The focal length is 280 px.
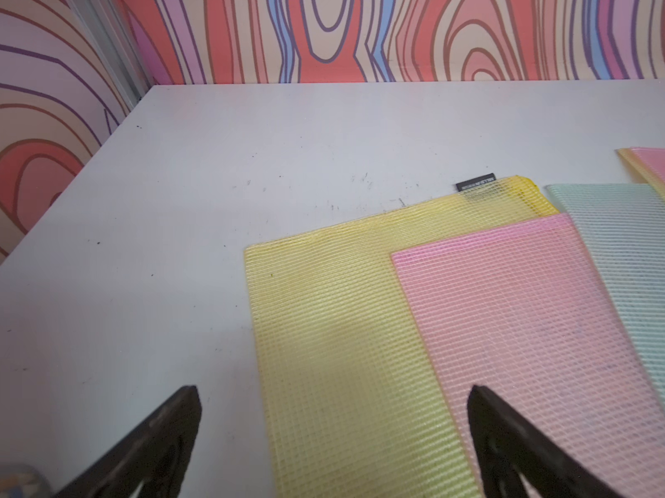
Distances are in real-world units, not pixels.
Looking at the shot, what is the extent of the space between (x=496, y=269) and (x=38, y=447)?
0.897ft

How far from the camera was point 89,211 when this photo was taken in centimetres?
23.5

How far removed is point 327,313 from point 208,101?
0.982ft

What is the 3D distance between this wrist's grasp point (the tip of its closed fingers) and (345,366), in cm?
6.2

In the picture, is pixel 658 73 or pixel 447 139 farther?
pixel 658 73

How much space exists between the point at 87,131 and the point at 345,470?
37.5 cm

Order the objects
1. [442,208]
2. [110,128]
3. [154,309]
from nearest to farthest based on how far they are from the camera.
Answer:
1. [154,309]
2. [442,208]
3. [110,128]

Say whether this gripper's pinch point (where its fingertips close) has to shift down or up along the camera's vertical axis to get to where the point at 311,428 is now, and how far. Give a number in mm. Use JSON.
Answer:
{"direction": "down", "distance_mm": 35}

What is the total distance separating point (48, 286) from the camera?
19.2 cm

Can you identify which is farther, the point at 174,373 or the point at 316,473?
the point at 174,373

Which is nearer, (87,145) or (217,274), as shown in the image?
(217,274)

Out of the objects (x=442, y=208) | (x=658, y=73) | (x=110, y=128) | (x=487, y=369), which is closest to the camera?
(x=487, y=369)

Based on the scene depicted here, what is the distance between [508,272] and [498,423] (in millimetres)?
130

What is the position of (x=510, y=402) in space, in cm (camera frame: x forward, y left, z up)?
(14.4, -9.1, -7.3)

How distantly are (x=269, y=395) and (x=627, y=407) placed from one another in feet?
0.594

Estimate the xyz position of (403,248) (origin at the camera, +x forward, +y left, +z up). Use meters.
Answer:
(0.199, -0.051, 0.000)

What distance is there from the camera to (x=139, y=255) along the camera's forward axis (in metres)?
0.204

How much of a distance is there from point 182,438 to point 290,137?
257 millimetres

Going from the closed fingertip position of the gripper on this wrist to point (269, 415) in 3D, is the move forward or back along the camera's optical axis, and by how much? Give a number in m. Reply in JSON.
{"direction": "forward", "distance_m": 0.048}

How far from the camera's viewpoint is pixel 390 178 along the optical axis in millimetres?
244

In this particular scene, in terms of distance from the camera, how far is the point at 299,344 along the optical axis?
164 mm

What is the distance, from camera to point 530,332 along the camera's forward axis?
16.3 cm

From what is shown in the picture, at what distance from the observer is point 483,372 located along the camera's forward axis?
6.00 inches

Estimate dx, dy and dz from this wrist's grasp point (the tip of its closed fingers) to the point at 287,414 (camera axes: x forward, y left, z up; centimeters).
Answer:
(4.9, 2.2, -3.1)

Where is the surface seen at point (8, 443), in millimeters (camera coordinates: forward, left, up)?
(139, 163, -92)

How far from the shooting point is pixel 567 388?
0.147 meters

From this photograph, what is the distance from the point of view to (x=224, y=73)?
0.382 m
